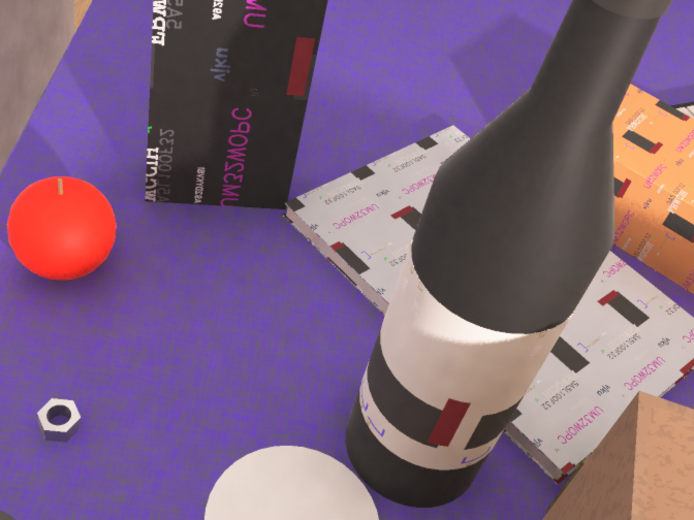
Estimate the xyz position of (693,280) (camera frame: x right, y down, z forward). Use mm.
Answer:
(235, 14, 627)

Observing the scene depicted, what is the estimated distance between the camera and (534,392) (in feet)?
1.748

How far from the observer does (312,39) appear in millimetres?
515

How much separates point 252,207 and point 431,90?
213 mm

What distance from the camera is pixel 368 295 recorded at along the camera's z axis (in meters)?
0.574

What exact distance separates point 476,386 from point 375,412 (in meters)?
0.069

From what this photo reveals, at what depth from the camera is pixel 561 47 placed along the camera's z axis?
0.312m

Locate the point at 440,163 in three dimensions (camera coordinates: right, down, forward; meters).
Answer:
(0.067, -0.070, 0.659)

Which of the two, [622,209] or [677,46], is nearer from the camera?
[622,209]

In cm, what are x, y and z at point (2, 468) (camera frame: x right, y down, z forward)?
(-17.3, 10.5, 44.8)

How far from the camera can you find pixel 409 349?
406 mm

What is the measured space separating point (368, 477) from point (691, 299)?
11.15 inches

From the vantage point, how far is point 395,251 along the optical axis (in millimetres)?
590

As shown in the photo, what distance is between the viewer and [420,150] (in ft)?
2.183

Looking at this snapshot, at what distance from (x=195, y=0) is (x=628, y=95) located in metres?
0.343

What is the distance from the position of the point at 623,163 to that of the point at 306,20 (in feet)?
0.804

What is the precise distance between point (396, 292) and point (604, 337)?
21.3cm

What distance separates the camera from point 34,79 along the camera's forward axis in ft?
3.742

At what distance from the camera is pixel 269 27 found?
0.505 m
